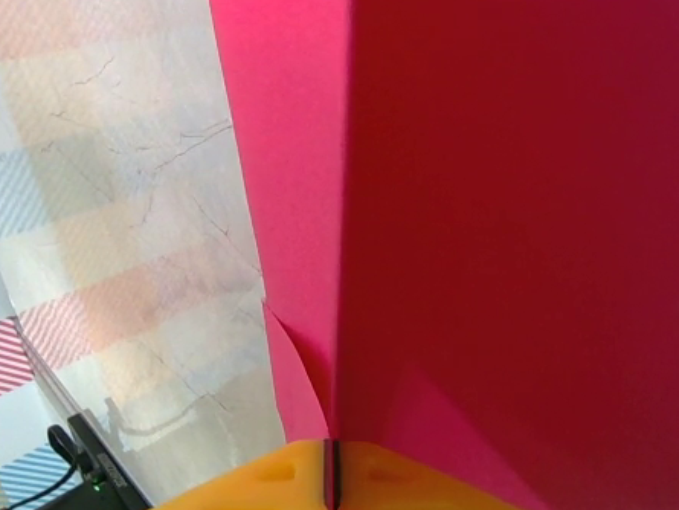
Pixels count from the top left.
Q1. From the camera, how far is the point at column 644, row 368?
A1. From the viewpoint of this photo, the point at column 644, row 368 is 2.8 inches away.

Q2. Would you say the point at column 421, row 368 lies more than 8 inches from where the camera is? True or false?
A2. false

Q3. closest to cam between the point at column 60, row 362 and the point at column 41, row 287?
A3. In the depth comparison of the point at column 60, row 362 and the point at column 41, row 287, the closer one is the point at column 41, row 287.

